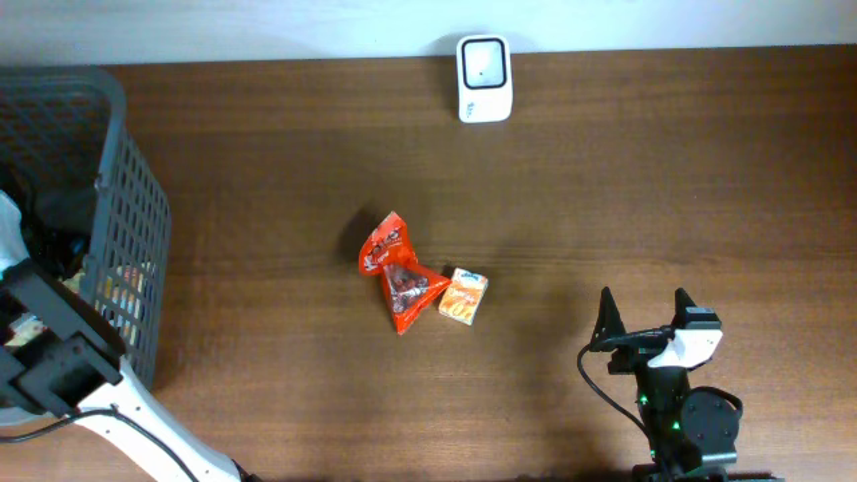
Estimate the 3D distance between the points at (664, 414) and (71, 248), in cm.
78.1
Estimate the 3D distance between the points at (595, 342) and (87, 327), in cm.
54.8
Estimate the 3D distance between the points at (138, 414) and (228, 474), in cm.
12.8
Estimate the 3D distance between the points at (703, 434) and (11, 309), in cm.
66.1
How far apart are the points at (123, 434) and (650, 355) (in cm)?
56.2
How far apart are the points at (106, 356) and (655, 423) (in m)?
0.571
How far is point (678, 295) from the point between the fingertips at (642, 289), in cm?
4.8
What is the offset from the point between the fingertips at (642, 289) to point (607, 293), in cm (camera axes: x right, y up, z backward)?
-5.0, -0.3, 2.0
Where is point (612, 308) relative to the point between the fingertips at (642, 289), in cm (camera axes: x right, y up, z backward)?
-4.9, -1.9, 4.1
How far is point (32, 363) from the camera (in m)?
0.551
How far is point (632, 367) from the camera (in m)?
0.725
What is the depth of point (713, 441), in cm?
58.8
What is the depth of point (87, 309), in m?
0.580
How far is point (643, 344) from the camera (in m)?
0.697
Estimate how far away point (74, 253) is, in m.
0.830
